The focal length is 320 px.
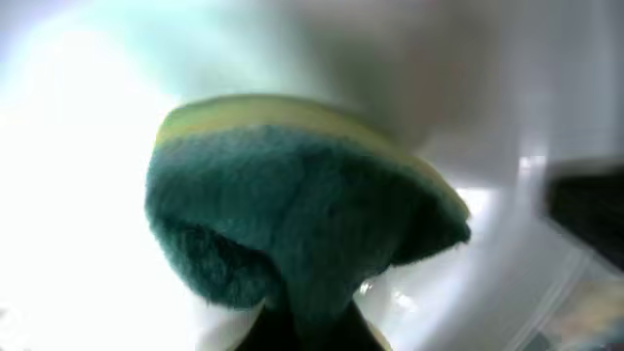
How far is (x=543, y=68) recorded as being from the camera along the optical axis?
3.89 inches

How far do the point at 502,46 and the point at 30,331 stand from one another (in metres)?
0.150

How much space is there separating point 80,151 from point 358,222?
66mm

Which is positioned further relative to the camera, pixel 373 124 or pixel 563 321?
pixel 563 321

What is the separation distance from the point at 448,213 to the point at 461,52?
4.6 centimetres

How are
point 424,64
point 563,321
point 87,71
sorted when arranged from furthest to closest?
point 563,321, point 424,64, point 87,71

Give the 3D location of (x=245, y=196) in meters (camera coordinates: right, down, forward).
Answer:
(-0.016, 0.005, 0.077)

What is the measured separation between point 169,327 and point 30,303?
3.5 centimetres

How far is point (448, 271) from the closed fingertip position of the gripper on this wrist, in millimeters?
62

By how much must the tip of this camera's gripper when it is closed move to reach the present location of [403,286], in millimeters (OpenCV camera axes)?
(35, 8, 23)

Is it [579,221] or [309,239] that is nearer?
[309,239]

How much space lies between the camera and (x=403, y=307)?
125mm

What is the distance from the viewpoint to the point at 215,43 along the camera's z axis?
66 mm

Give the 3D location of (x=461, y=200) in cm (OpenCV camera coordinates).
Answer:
(5.0, 0.8, 10.6)

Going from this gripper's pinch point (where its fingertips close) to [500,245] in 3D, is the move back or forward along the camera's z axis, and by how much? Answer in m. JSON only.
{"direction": "forward", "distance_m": 0.035}

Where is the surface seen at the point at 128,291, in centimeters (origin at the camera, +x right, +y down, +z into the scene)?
(-5.1, 3.1, 8.6)

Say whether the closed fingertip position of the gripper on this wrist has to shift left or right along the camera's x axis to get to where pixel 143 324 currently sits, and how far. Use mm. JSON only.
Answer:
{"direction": "left", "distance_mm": 49}

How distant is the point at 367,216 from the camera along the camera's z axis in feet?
0.269

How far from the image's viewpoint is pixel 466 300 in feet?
0.451

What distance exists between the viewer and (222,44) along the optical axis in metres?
0.067

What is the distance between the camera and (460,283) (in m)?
0.130

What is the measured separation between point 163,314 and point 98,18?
7.8 cm

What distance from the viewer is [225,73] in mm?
69

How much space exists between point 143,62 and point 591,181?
4.89 inches

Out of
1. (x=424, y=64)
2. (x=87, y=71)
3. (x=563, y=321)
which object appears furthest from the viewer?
(x=563, y=321)

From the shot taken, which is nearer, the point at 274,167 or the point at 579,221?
the point at 274,167

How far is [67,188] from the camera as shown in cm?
7.1
